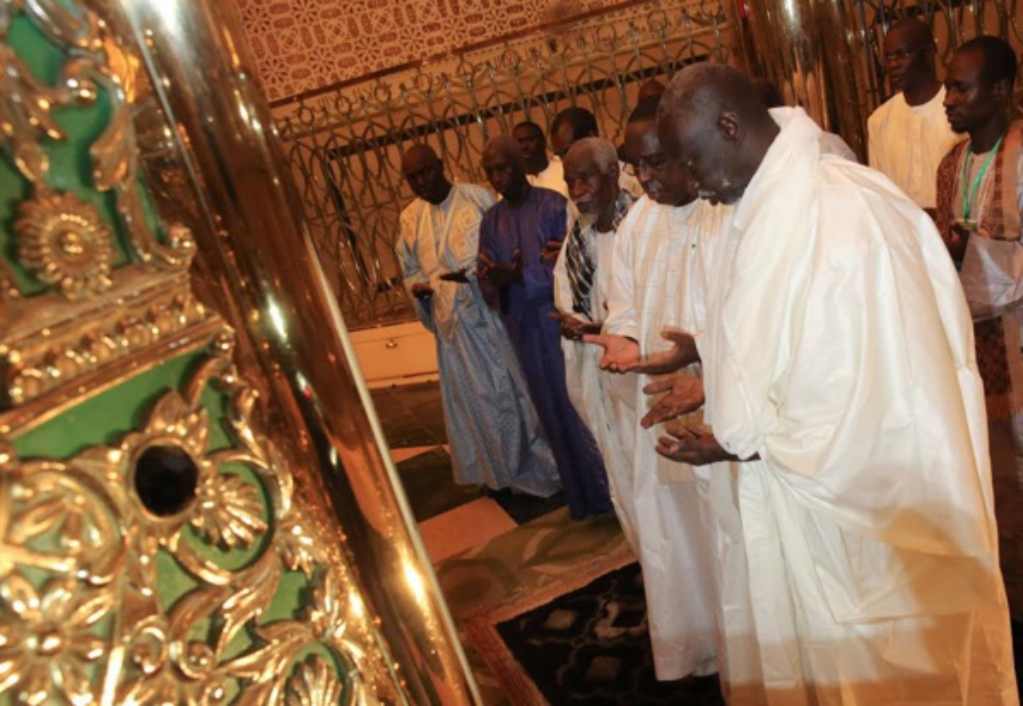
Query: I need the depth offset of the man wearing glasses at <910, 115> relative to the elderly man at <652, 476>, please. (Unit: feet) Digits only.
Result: 3.3
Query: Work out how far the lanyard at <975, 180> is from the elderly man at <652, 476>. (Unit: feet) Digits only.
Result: 4.3
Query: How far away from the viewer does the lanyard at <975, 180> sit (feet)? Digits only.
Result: 10.9
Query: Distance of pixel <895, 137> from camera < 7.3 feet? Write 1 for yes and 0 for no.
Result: 0
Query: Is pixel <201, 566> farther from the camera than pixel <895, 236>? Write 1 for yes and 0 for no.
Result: 0
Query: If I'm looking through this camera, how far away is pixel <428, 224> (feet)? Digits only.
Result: 16.9
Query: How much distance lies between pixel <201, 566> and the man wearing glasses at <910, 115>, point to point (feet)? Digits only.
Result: 11.9
